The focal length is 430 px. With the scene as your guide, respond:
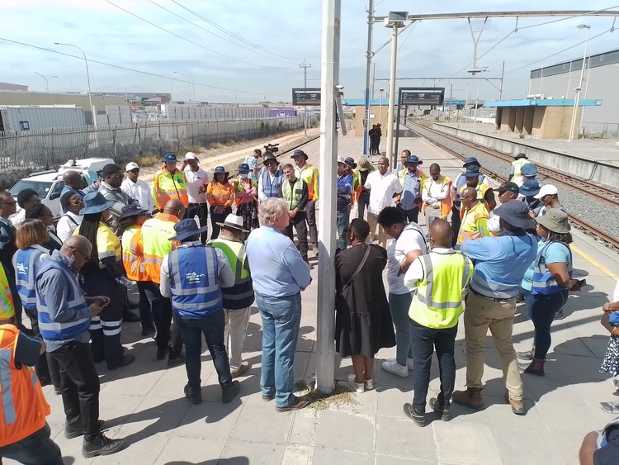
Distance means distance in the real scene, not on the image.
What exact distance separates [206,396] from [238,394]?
30 cm

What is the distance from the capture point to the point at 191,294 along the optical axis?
11.9ft

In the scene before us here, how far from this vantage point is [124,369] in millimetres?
4574

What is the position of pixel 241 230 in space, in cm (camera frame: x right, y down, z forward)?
(-62, -2, 397)

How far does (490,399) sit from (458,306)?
1.27 meters

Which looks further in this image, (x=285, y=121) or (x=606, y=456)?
(x=285, y=121)

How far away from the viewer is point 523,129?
4688cm

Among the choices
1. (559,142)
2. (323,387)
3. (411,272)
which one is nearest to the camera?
(411,272)

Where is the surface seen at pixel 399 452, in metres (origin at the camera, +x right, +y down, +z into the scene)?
(0.71, 1.72, 3.38)

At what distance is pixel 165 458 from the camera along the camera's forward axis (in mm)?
3334

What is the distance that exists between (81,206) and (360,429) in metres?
4.03

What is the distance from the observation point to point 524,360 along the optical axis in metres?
4.68

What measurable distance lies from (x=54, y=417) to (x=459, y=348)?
13.6 ft

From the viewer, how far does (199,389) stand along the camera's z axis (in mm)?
3984

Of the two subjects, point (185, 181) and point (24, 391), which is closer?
point (24, 391)

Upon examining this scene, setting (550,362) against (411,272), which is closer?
(411,272)

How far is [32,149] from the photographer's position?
19688 mm

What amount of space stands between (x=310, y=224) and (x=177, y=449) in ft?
16.5

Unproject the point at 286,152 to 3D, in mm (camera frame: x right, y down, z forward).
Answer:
(-1512, -5333, 28844)

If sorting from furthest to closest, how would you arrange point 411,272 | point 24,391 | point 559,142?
point 559,142 → point 411,272 → point 24,391

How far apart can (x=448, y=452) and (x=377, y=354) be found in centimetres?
152

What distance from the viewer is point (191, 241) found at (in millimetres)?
3680

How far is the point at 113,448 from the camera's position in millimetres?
3398
